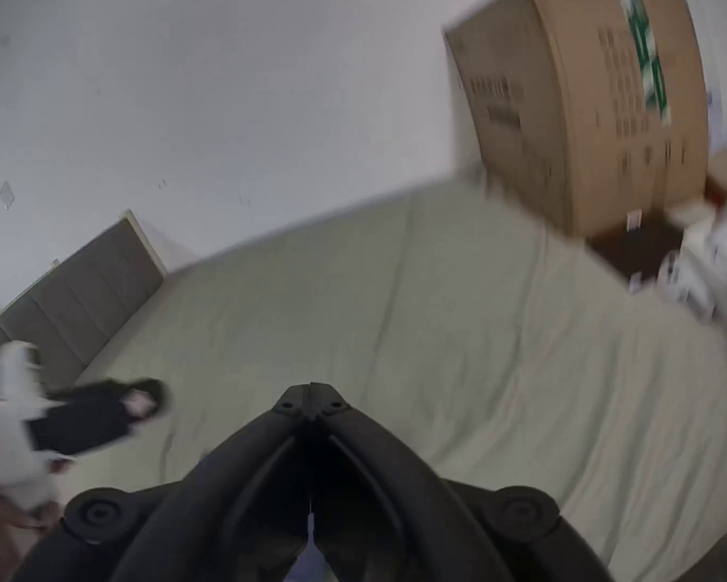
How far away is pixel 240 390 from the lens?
0.517 m

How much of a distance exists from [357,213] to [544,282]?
2.303 feet

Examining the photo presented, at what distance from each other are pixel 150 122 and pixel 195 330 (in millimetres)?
903

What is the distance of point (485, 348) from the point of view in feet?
1.454

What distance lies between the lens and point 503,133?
0.722 meters

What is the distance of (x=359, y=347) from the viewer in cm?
52.7

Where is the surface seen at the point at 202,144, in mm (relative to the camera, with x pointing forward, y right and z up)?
(974, -614, 569)

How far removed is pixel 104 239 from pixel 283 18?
1.136 metres

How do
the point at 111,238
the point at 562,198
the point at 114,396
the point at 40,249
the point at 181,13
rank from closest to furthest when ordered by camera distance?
the point at 114,396, the point at 562,198, the point at 181,13, the point at 111,238, the point at 40,249

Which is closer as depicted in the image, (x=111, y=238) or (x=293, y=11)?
(x=293, y=11)

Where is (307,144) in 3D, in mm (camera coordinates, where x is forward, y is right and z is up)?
(997, -189, 527)

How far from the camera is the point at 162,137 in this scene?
93.8 centimetres

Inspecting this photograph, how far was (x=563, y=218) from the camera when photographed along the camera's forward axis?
1.835 ft

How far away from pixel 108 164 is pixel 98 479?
133.4 cm

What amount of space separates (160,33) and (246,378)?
1.255 meters

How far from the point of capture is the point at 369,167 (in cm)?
105.3

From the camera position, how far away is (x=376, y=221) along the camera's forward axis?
936mm

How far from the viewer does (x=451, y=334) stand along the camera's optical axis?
0.487 m

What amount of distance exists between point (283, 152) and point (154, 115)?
0.581 m

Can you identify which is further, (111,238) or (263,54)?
(111,238)

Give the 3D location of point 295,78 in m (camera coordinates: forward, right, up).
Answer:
(0.851, -0.206, 0.725)

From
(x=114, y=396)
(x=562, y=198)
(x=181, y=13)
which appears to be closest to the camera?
(x=114, y=396)

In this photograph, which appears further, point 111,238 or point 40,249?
point 40,249
